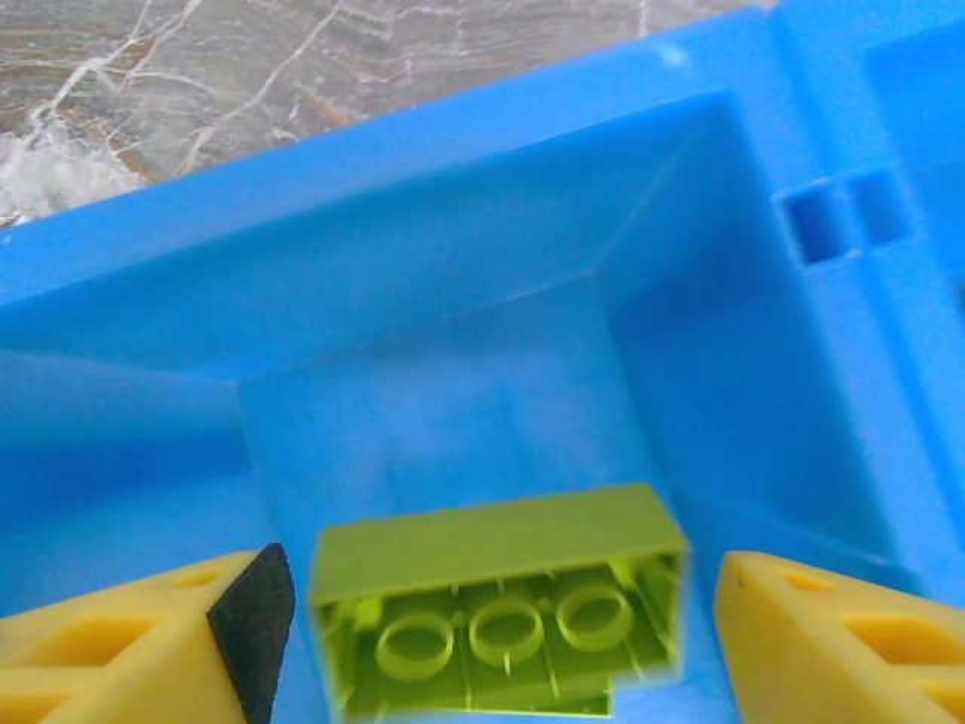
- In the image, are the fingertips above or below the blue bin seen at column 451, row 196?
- Below
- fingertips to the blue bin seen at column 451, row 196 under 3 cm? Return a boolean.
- False
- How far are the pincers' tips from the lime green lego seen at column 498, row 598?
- 0.3 cm
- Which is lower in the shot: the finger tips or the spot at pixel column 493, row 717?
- The spot at pixel column 493, row 717
